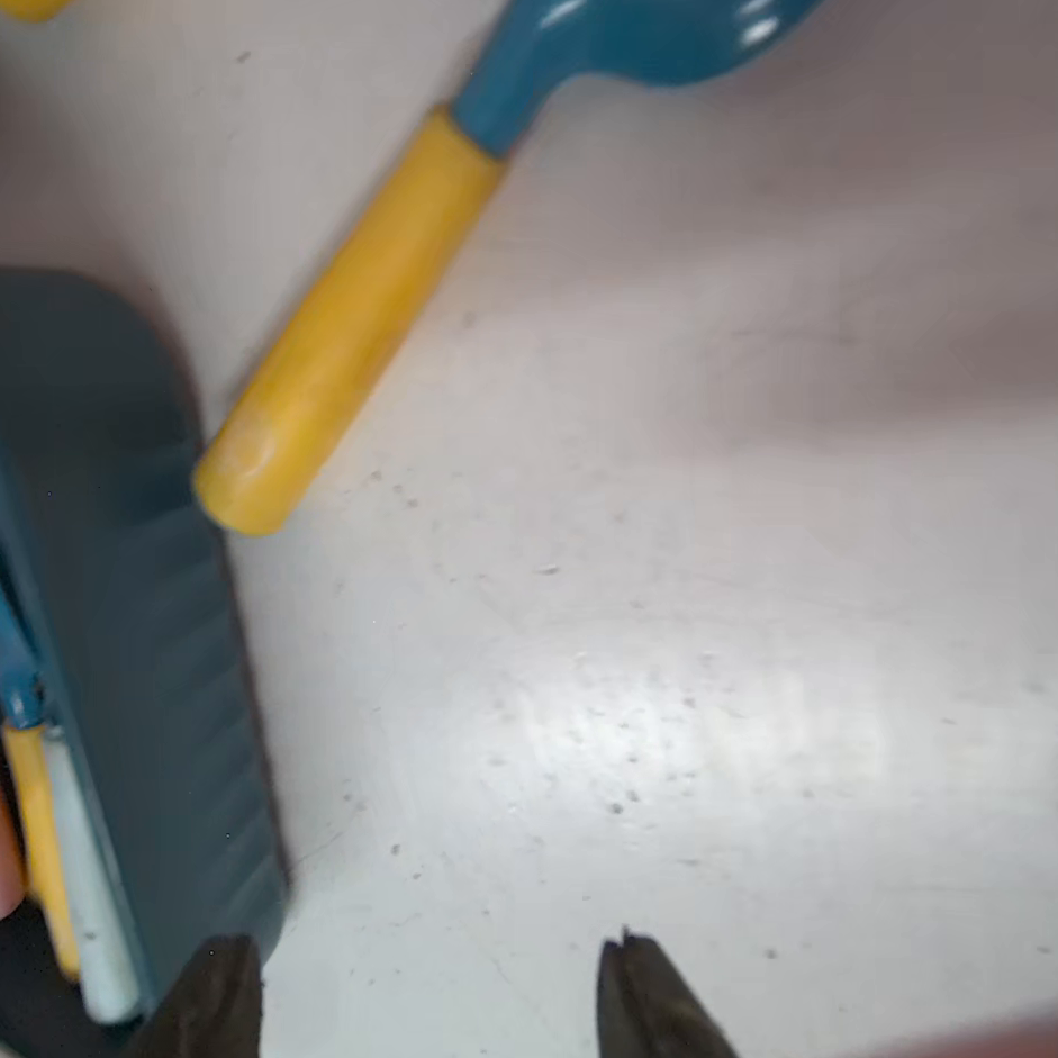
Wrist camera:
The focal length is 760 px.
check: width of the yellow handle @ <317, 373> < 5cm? yes
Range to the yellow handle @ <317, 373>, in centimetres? 16.2
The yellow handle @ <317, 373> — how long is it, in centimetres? 9.7
